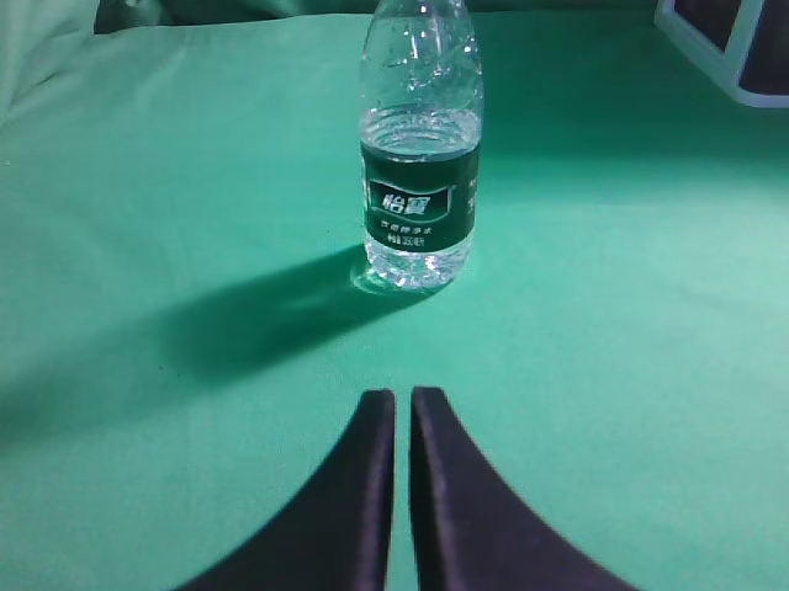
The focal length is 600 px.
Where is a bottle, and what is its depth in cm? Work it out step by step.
Location: (421, 126)
Edge pixels: (361, 144), (478, 144)
Size in the image = 478 - 361 = 117 px
Actual size ≈ 5.5 cm
Distance = focal length · actual size / size in the image = 600 · 5.5 / 117 = 28.2 cm
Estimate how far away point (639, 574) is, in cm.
21.4
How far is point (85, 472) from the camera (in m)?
0.251
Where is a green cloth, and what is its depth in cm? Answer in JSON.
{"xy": [192, 345], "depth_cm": 30.5}
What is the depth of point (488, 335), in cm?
30.5
